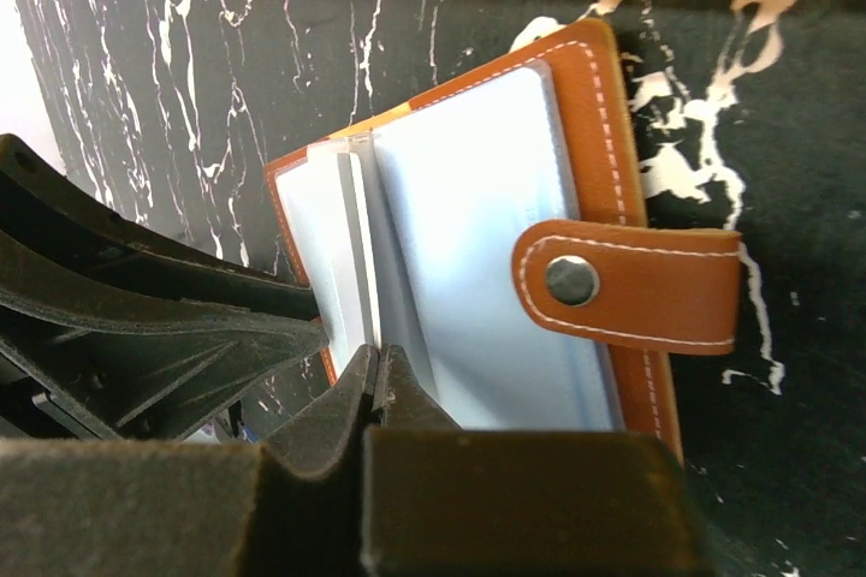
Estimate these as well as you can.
In a straight line, is the card holder at x=662, y=309 more than 5 cm from where the gripper's fingertips are?
a: No
b: Yes
b
Hey, are your fingertips off to the left of the wallet at x=559, y=231?
a: Yes
b: No
a
